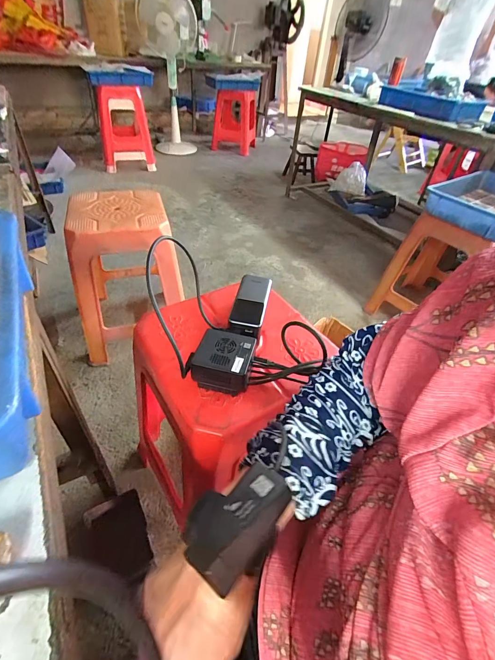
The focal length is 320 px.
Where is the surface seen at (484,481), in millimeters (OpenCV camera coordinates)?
(110, 70, 151)

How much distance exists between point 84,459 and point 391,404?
610 millimetres

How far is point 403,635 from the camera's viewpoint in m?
0.154

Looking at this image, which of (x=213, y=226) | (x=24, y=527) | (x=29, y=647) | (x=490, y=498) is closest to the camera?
(x=490, y=498)

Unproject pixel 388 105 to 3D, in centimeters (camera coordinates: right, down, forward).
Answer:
(72.8, -116.0, 168.6)

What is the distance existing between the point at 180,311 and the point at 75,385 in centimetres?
67.5

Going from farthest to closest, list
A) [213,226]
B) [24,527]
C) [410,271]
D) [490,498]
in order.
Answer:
[213,226] → [410,271] → [24,527] → [490,498]

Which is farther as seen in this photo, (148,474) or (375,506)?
(148,474)

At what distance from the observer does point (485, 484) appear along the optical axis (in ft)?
0.492

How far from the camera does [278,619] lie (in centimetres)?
25.4

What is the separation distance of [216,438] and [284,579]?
0.182 m

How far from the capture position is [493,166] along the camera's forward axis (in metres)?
1.310

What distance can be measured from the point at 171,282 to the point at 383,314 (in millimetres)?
912

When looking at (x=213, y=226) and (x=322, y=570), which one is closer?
(x=322, y=570)

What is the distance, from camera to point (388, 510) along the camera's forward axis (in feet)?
0.761

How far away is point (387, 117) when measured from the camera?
1.736 m

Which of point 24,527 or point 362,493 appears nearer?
point 24,527

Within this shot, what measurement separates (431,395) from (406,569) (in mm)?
88

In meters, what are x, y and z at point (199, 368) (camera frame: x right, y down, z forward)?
(-0.065, 0.051, 0.433)

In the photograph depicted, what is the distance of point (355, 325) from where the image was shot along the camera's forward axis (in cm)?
141.6

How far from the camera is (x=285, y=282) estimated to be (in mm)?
1625

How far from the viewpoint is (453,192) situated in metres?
1.184

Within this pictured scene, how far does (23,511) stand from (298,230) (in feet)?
6.634
